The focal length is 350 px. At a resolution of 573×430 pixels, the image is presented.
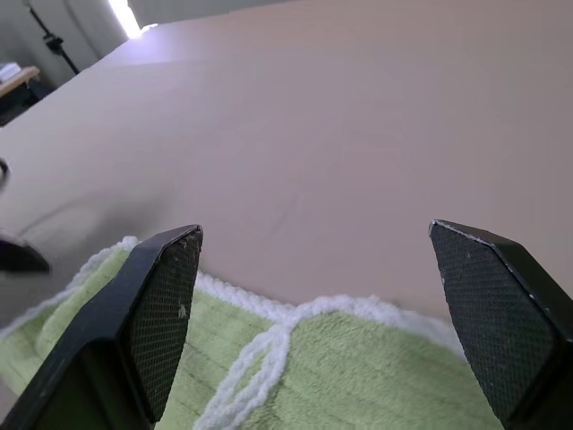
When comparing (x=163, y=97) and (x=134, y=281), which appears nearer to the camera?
(x=134, y=281)

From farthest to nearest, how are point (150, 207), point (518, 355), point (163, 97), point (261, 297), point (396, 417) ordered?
point (163, 97) > point (150, 207) > point (261, 297) > point (396, 417) > point (518, 355)

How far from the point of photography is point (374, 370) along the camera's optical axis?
145 millimetres

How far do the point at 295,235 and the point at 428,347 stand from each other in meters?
0.105

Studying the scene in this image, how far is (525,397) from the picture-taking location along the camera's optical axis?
0.063 meters

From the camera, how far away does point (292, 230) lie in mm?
228

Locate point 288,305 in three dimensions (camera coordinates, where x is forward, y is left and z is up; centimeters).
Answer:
(18.8, -0.4, -4.8)

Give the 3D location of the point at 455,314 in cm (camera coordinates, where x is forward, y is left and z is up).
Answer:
(9.0, -4.4, -2.6)

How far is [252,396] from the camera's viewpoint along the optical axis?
0.519ft

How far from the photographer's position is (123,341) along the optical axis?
5.7cm

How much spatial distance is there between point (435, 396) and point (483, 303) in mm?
73

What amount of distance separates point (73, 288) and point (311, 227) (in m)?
0.170

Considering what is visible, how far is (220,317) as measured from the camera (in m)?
0.196

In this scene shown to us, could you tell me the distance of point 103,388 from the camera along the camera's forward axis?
0.057m

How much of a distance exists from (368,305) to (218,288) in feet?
0.296

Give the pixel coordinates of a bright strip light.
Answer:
[126,16]

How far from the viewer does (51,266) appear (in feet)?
0.944

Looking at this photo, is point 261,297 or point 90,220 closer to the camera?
point 261,297
